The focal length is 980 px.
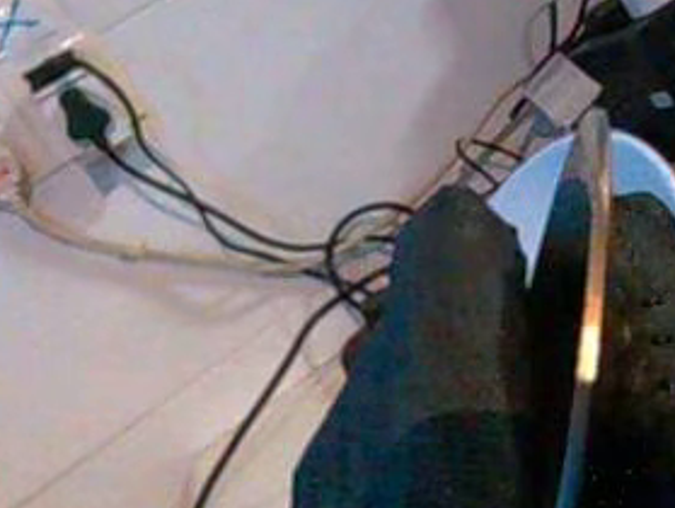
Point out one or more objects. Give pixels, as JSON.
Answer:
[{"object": "thin metal spoon", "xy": [579, 320]}]

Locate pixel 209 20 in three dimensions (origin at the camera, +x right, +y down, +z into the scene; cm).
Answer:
(-10.5, -19.4, 80.7)

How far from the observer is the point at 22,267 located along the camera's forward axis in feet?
2.55

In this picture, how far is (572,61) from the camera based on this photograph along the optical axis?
2.362 feet

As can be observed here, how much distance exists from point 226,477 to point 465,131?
1.157ft

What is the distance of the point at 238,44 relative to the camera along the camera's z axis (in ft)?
2.67

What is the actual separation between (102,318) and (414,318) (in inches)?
29.49

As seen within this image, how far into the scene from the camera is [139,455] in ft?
2.63

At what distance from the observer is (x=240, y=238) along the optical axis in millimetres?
822

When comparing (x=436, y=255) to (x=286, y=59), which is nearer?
(x=436, y=255)

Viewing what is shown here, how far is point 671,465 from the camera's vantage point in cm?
6.0

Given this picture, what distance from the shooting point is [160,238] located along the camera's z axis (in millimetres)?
801

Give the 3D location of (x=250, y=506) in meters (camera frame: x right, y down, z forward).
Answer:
(-0.054, 0.163, 0.661)

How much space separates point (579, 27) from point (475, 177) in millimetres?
171

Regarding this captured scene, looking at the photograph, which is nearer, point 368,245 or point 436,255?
point 436,255

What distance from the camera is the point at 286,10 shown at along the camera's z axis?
82.2cm

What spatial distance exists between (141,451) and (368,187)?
27.9 centimetres
